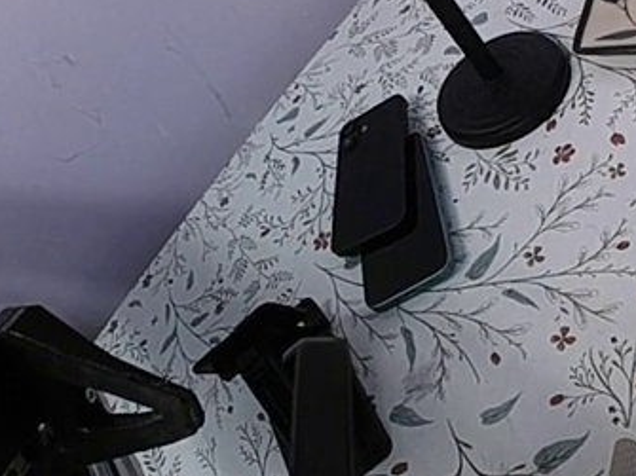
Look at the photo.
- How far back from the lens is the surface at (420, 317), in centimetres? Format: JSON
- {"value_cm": 41.4}
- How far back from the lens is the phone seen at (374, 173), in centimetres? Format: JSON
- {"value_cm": 50.3}
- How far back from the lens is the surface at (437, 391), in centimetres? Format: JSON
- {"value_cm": 37.3}
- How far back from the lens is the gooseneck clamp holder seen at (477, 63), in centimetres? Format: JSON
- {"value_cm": 45.8}
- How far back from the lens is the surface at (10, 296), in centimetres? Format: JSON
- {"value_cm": 70.4}
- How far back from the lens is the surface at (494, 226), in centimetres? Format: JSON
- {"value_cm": 41.6}
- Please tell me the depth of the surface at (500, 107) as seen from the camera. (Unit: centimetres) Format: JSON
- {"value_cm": 45.3}
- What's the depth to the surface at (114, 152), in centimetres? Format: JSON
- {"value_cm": 72.3}
